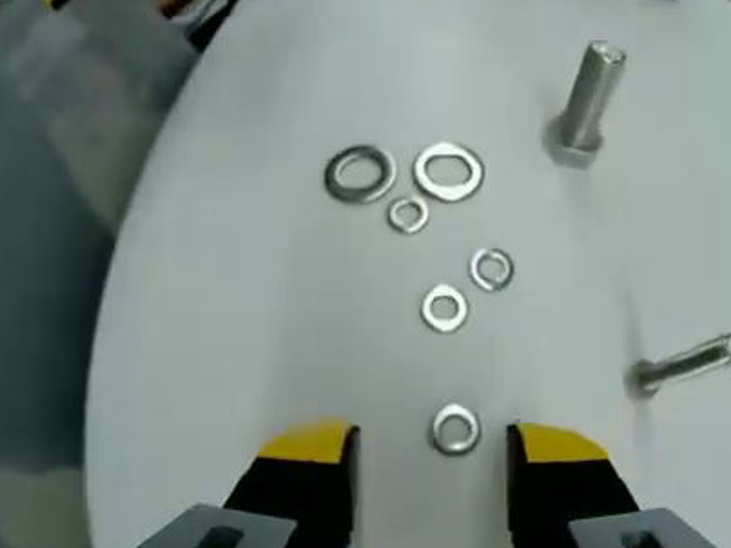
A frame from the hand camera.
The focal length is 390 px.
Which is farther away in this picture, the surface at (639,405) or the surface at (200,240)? The surface at (200,240).
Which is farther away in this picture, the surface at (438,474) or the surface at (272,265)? The surface at (272,265).
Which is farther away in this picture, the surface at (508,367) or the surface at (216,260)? The surface at (216,260).
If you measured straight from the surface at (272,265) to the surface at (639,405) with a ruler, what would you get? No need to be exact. Approximately 17 cm.
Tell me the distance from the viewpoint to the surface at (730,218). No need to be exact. Approximately 14 cm.
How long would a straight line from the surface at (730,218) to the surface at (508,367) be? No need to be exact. Approximately 16 cm.
